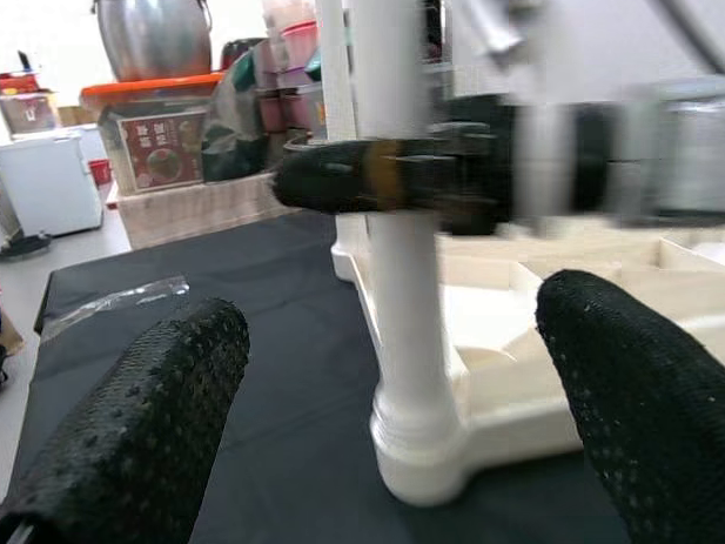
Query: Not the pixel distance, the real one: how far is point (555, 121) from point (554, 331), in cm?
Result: approx. 10.6 cm
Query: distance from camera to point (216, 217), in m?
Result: approx. 1.264 m
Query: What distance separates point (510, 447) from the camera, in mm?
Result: approx. 284 mm
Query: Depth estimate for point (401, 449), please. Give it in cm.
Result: approx. 27.1 cm
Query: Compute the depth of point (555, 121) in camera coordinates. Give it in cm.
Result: approx. 17.1 cm
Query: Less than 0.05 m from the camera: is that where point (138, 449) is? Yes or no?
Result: no
